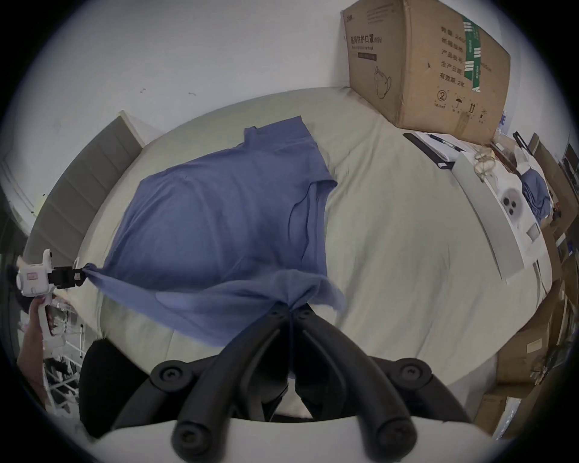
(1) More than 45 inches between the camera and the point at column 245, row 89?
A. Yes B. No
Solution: B
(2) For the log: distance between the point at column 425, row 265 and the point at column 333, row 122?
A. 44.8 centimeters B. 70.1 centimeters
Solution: A
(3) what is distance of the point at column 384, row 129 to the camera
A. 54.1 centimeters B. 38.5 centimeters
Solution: B
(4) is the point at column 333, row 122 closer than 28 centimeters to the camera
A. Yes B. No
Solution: B
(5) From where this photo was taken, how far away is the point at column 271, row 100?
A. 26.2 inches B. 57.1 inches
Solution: A
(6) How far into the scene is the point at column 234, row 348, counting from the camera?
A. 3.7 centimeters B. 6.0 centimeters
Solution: B
